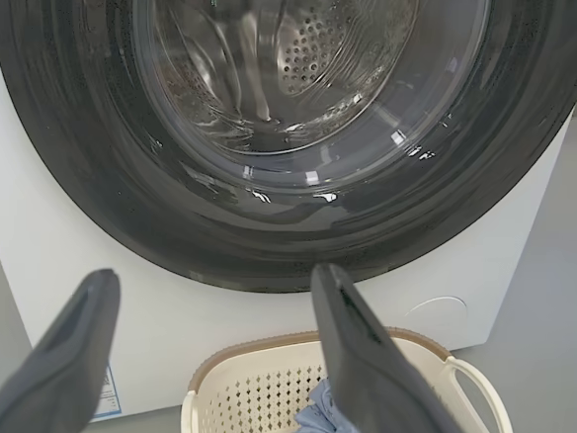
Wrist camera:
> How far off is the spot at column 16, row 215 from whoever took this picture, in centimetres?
approx. 38.7 centimetres
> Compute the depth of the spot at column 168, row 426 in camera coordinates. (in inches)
approx. 23.1 inches
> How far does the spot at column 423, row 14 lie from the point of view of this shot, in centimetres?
approx. 43.6 centimetres
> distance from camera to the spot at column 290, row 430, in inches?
approx. 22.6 inches
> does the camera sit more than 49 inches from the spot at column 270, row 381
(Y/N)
N
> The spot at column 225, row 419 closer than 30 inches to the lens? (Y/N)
Y
